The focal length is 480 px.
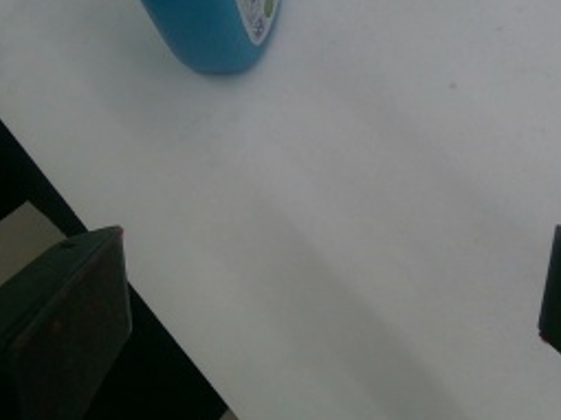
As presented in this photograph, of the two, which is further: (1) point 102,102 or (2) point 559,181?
(1) point 102,102

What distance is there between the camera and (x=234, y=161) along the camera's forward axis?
0.233 metres

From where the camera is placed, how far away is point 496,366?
0.643 feet

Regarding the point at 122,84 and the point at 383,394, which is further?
the point at 122,84

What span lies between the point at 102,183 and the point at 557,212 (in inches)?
8.47

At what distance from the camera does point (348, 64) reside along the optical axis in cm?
23.0

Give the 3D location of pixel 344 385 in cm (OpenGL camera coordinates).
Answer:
(2.8, -7.7, -20.6)

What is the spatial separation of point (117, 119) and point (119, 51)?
0.129ft

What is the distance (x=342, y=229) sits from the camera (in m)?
0.217

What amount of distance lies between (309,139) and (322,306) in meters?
0.078

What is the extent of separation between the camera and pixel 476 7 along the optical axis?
0.223 meters

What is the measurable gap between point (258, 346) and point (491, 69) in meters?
0.165

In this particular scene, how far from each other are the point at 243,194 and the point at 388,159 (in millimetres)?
70

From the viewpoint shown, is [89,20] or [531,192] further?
[89,20]

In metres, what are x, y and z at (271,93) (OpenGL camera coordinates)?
(-0.004, 0.057, -0.235)

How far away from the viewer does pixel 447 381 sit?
198mm

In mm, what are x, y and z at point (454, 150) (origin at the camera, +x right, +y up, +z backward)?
(78, 27, -213)

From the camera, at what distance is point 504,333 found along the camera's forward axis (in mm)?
198

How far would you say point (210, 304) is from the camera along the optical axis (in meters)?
0.224

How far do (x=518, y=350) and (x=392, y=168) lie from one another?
9.4 centimetres

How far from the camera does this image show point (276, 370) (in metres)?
0.213
